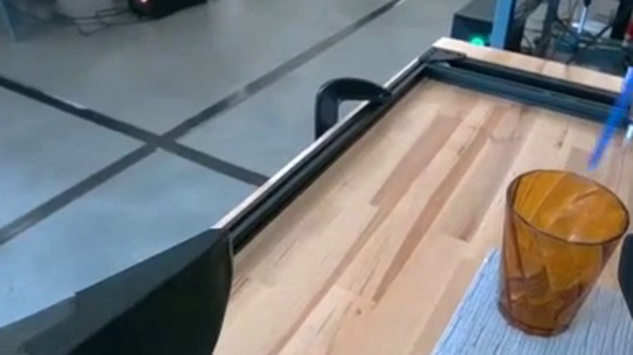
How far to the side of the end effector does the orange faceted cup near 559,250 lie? 4.4 inches right.
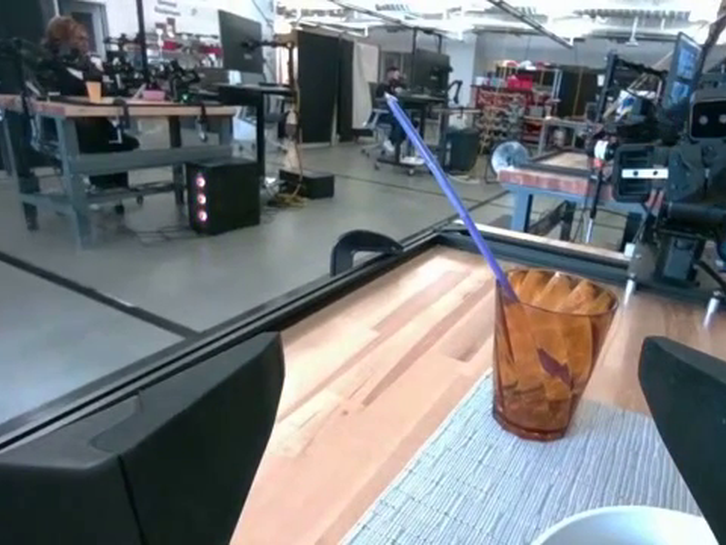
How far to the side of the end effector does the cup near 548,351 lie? 3.0 inches right.
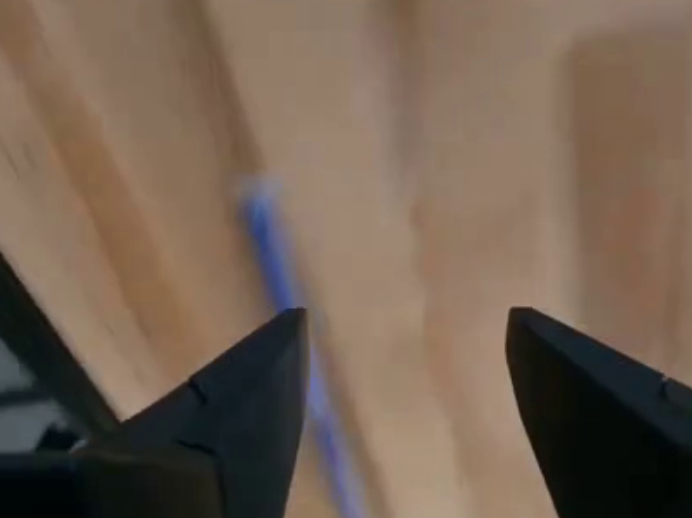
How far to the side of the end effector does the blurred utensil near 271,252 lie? 1.5 inches left.
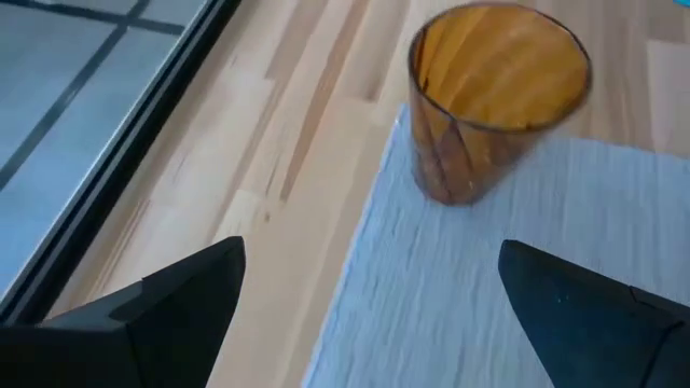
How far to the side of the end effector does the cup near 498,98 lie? 3.5 inches right.
